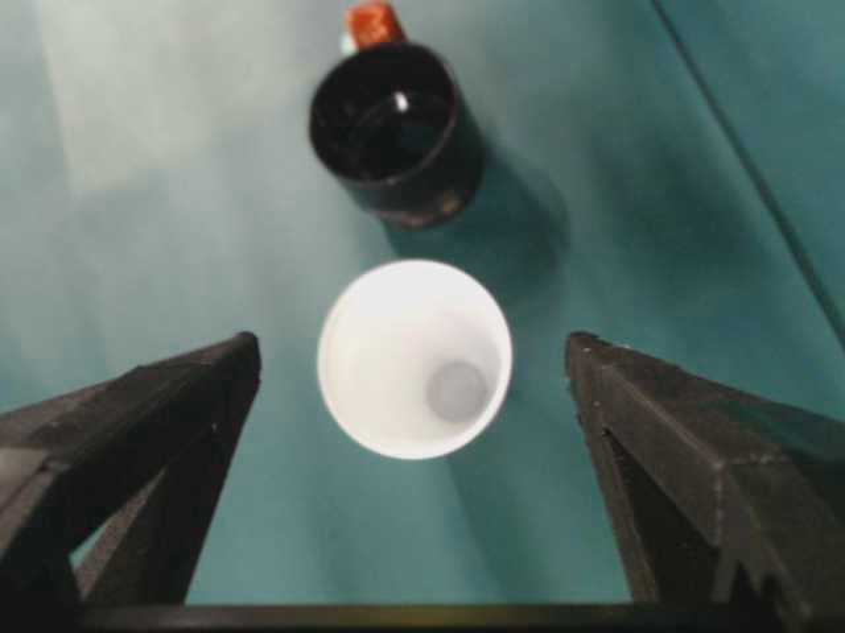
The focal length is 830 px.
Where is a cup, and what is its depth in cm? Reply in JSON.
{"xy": [391, 128], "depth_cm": 41.9}
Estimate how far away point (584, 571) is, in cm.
35.4
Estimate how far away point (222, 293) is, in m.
0.436
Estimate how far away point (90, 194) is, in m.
0.477
